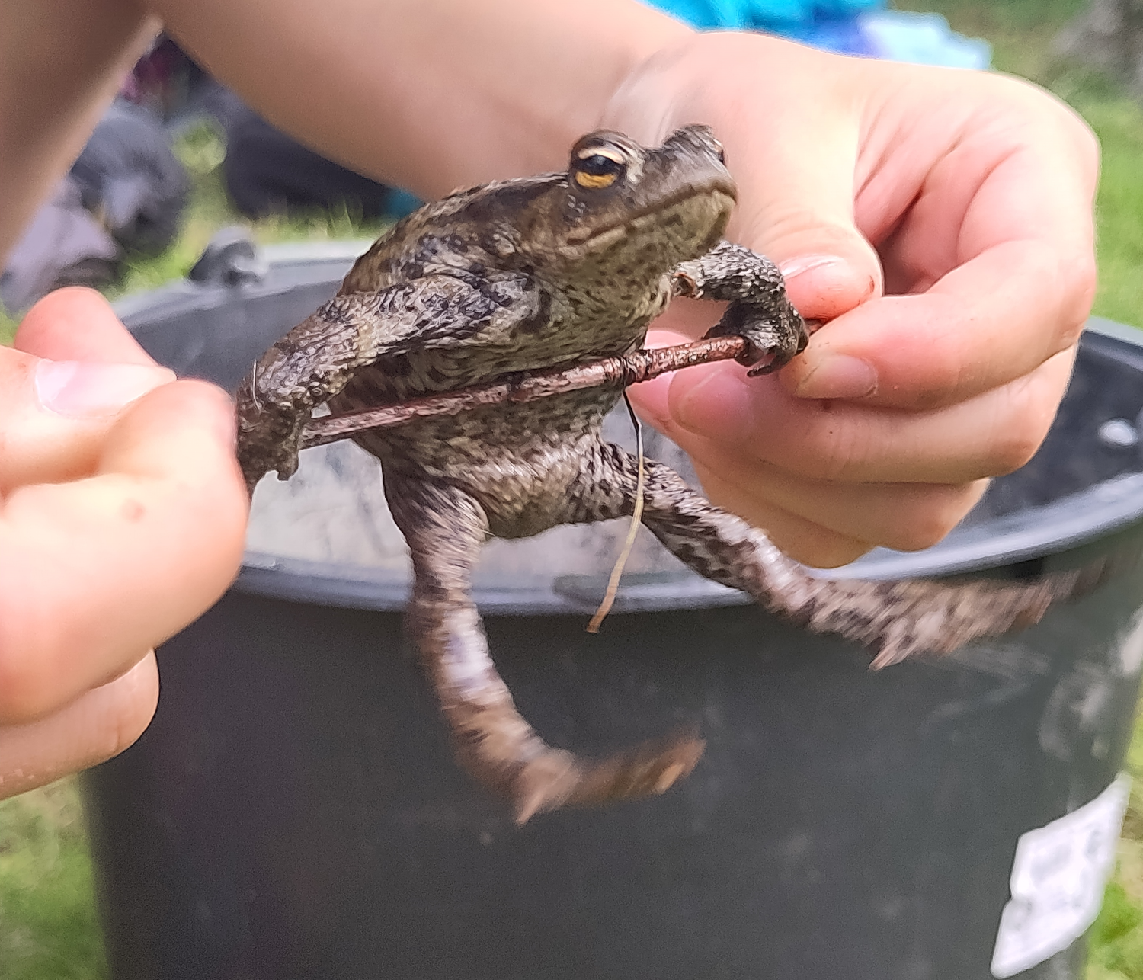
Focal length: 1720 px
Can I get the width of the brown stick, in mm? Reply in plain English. I'd estimate 4 mm.
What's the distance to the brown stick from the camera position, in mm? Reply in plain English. 266 mm or so.
